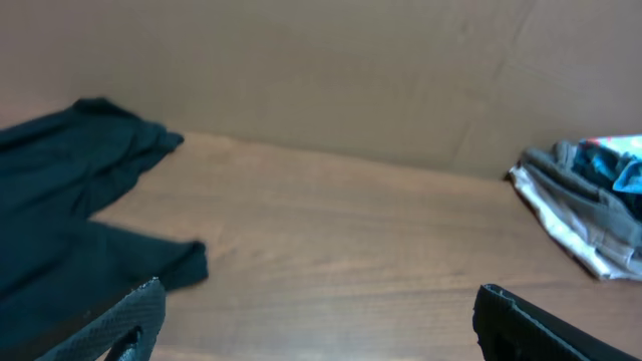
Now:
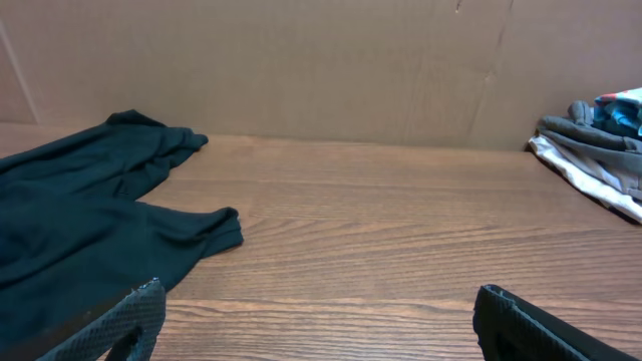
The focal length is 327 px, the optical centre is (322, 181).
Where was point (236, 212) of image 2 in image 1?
[204, 245]
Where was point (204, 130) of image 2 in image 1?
[181, 127]
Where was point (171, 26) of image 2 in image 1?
[150, 13]
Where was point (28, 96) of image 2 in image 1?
out of view
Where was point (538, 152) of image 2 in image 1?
[516, 185]
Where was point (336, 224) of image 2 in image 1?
[307, 259]
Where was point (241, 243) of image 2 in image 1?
[206, 278]
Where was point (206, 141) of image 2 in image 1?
[181, 142]
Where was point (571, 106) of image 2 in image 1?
[555, 145]
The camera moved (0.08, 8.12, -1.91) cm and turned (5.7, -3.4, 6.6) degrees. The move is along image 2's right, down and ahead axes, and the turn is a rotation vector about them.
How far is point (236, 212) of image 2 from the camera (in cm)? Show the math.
In image 1: (204, 245)
Lens distortion: small
Without the rotation = (204, 245) rotated by (-5.7, 3.4, -6.6) degrees = (233, 290)
Disparity in y = 290 - 212 = 78 px
Pixels from centre = 290 - 181 = 109 px
Depth = (focal length · move down - pixels from centre · move ahead) / disparity = (327 · 8.12 - 109 · (-1.91)) / 78 = (2655.24 - (-208.19)) / 78 = 2863.43 / 78 = 36.7 cm
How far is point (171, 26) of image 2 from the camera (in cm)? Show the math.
In image 1: (150, 13)
Lens distortion: small
Without the rotation = (150, 13) rotated by (-5.7, 3.4, -6.6) degrees = (165, 74)
Disparity in y = 74 - 26 = 48 px
Pixels from centre = 74 - 181 = -107 px
Depth = (focal length · move down - pixels from centre · move ahead) / disparity = (327 · 8.12 - (-107) · (-1.91)) / 48 = (2655.24 - 204.37) / 48 = 2450.87 / 48 = 51.1 cm
